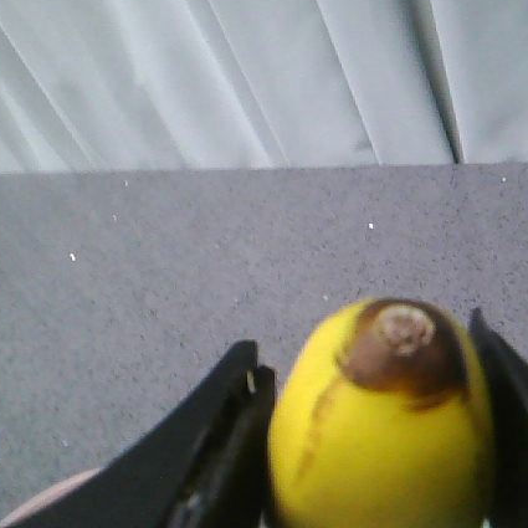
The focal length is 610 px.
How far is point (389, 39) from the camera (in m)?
0.549
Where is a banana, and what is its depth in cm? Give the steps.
Location: (379, 434)
Edge pixels: (273, 413), (491, 413)
Size in the image = 491 − 273 = 218 px
True size ≈ 3.0 cm
Depth = focal length × true size ÷ size in the image = 610 × 3.0 ÷ 218 = 8.4 cm
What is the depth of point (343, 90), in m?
0.612
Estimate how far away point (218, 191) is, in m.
0.719
